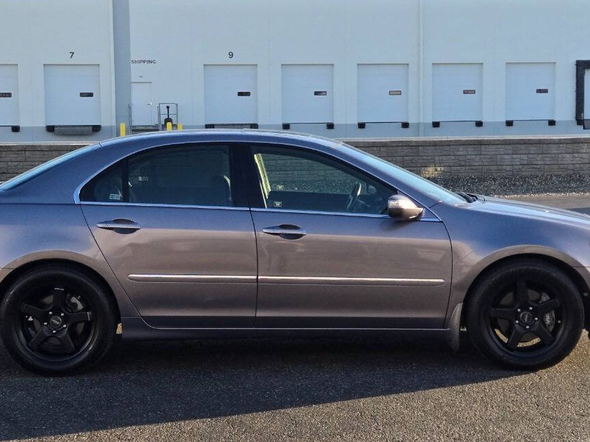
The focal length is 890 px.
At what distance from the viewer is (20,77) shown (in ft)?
95.7

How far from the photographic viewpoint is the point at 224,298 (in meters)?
5.31

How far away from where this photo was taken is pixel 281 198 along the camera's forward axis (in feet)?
18.1

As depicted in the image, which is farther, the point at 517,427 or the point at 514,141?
the point at 514,141

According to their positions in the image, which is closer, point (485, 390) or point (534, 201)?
point (485, 390)

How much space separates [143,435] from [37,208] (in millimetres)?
1689

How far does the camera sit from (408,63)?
3090 cm

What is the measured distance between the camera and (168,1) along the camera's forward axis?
29.6 meters

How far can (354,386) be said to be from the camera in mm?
5183

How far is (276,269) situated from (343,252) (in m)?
0.41

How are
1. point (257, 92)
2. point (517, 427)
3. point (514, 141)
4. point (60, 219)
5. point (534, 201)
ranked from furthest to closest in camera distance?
point (257, 92) → point (514, 141) → point (534, 201) → point (60, 219) → point (517, 427)

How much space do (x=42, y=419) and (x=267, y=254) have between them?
5.19ft

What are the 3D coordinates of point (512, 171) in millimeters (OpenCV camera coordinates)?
(4498, -1016, 18451)

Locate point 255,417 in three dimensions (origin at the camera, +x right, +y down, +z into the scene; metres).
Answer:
(-0.21, 1.03, 4.65)

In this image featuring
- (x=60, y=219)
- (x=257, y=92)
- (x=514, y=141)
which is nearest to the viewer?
(x=60, y=219)

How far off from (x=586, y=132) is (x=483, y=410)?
29.0 m

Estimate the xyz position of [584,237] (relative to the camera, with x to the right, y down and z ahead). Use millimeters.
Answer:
(1758, 102, 5444)

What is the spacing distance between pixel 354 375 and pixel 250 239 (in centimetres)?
105

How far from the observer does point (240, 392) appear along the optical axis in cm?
508

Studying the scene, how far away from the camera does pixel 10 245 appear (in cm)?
525

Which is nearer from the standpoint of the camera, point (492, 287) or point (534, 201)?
point (492, 287)

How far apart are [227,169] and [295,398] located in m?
1.48

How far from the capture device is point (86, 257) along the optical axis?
5.24m
